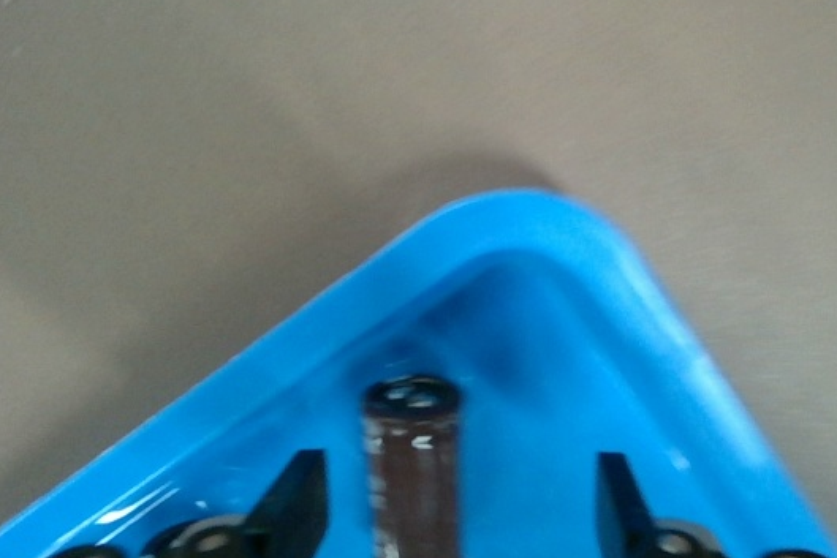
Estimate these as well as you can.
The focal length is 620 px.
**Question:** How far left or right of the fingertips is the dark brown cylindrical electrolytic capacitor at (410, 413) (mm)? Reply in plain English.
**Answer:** My estimate is 13 mm to the left.

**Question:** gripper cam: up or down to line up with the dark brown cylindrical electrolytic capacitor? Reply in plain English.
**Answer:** Up, in its own frame.

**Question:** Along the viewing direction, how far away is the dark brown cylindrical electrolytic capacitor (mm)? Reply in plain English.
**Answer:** It's 161 mm away.

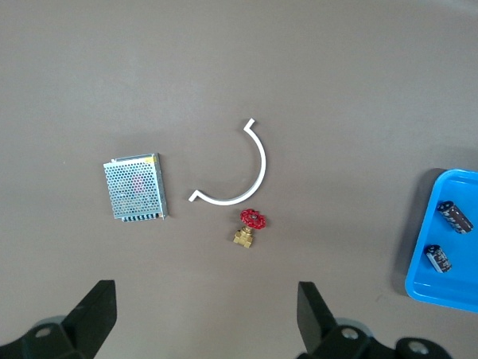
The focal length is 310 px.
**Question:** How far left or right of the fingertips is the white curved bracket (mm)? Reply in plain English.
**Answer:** My estimate is 7 mm to the right.

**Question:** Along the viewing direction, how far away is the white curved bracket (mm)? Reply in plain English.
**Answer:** It's 600 mm away.

